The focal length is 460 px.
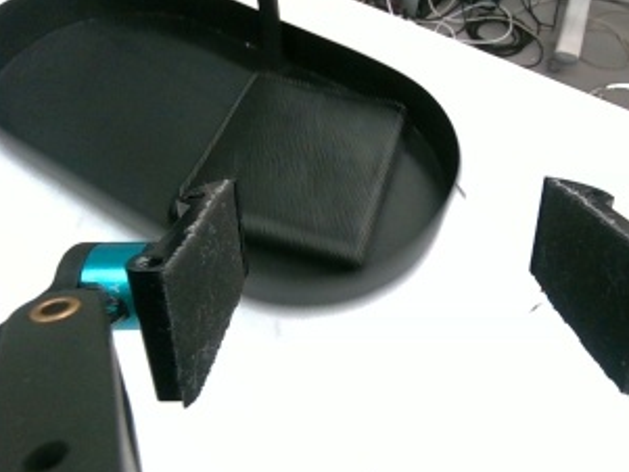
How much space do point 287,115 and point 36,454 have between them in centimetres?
22.3

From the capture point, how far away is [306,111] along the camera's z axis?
0.26 metres

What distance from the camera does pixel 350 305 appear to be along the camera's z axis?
206 millimetres

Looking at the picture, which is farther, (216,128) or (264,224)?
(216,128)

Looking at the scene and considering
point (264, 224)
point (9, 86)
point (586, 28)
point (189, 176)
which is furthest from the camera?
point (586, 28)

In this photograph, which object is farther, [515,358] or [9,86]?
[9,86]

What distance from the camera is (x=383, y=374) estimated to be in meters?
0.19

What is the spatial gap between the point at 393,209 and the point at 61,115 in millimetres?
201

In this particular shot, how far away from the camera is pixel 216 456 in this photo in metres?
0.17

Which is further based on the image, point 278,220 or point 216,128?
point 216,128

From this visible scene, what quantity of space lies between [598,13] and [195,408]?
1772 mm

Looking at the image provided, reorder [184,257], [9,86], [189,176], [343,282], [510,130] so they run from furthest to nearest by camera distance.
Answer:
1. [9,86]
2. [510,130]
3. [189,176]
4. [343,282]
5. [184,257]

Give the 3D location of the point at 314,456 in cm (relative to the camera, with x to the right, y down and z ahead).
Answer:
(0.0, 8.4, 17.4)

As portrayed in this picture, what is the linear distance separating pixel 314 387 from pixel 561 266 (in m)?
0.12

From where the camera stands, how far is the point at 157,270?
7.2cm

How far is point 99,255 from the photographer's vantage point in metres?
0.09

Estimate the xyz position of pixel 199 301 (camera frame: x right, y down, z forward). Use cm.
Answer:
(-2.1, 1.2, 8.5)

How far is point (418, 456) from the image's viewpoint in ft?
0.56

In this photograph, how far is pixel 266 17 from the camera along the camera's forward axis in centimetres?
26.4

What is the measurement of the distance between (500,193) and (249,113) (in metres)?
0.14

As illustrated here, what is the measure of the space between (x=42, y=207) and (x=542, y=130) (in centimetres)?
28.1

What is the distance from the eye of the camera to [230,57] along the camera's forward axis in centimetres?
30.1

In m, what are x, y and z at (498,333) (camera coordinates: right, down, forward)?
(0.083, 0.044, 0.198)
